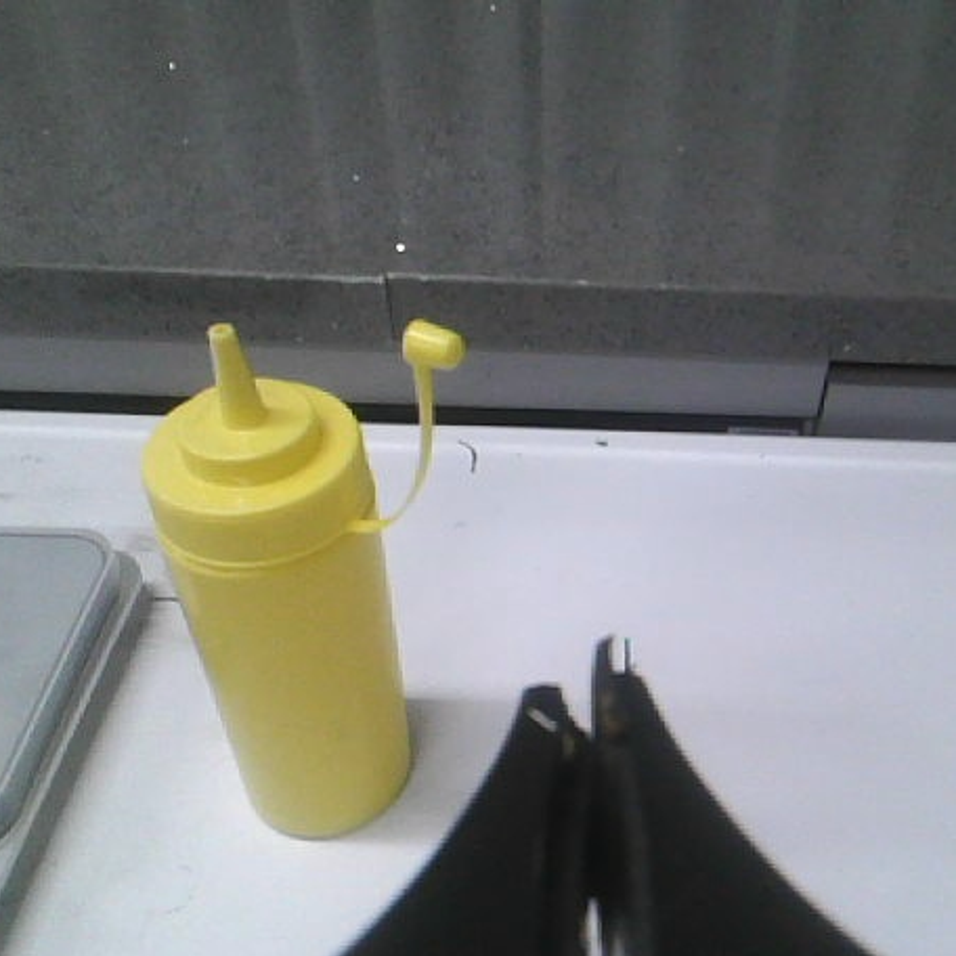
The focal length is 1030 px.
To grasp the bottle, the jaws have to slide left.
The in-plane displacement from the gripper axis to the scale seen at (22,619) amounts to 21.8 centimetres to the left and 12.3 centimetres down.
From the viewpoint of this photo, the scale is 40.5 centimetres away.
